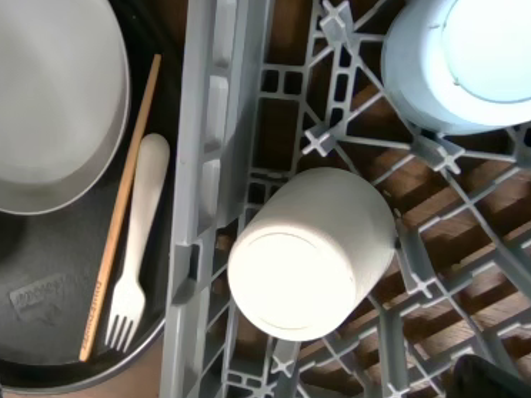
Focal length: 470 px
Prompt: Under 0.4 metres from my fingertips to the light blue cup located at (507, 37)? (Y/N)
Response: Y.

